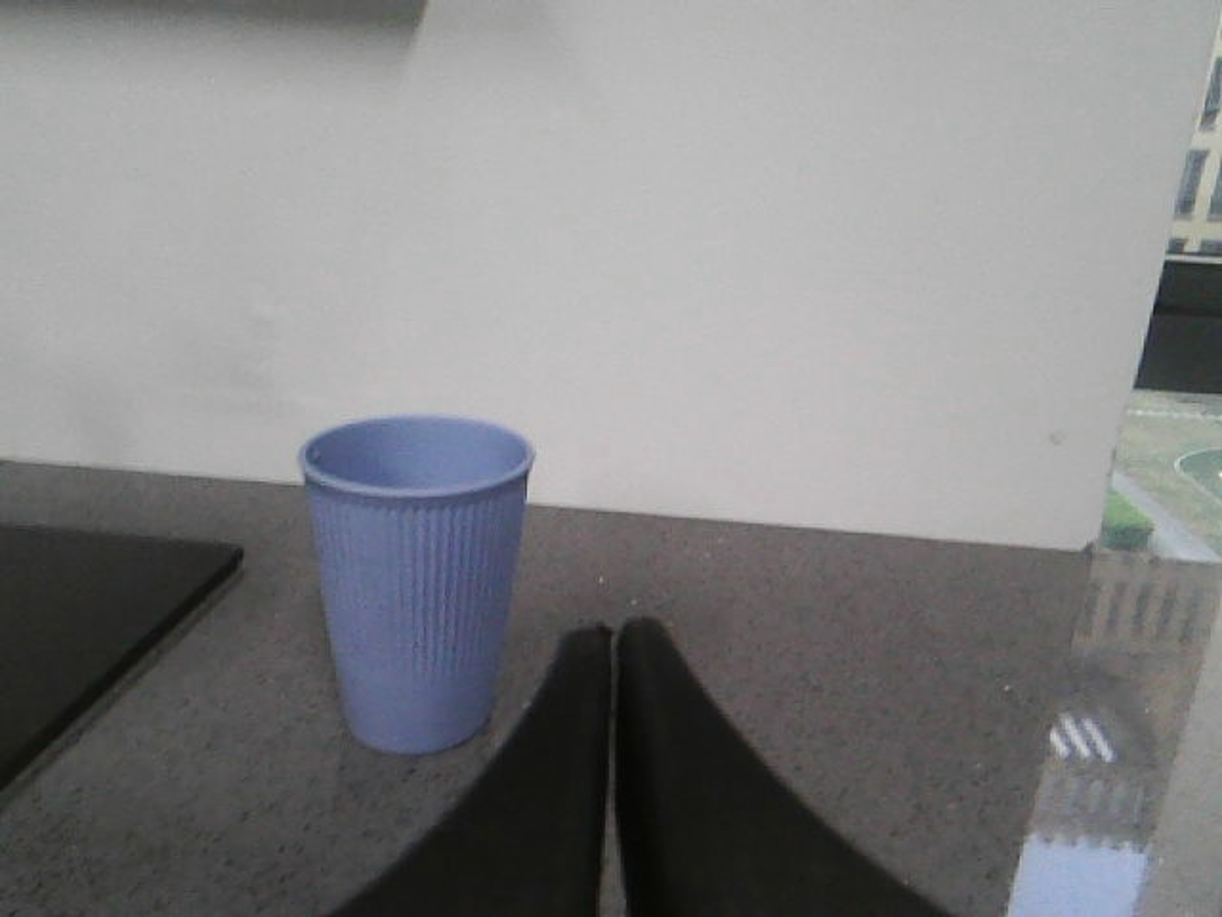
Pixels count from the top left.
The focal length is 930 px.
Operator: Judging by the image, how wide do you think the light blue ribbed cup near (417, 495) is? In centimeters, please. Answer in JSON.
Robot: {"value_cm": 7}
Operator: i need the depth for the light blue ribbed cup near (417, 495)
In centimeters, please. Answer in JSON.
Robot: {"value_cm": 30}
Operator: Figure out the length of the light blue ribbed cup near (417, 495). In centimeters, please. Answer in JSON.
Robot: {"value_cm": 13}
